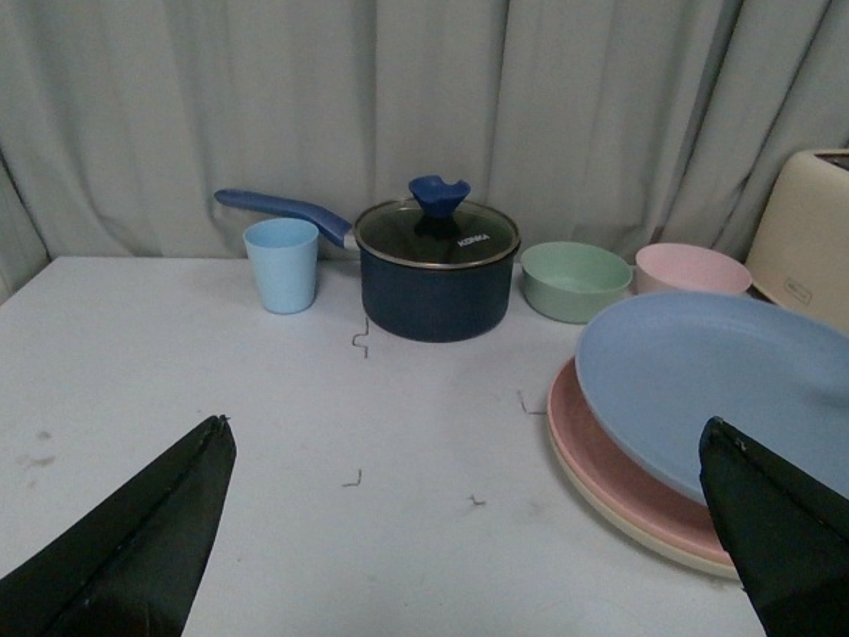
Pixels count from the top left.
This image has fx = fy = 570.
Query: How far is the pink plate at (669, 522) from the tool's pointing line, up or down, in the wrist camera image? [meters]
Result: down: 0.229
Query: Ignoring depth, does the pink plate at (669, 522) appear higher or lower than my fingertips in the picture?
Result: lower
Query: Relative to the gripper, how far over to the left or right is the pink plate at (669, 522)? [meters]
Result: right: 0.158
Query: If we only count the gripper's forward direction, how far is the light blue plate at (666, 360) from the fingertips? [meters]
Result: 0.313
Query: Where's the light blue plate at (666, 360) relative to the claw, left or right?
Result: right
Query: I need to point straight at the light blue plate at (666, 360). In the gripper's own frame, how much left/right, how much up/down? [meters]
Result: right: 0.214 / down: 0.214
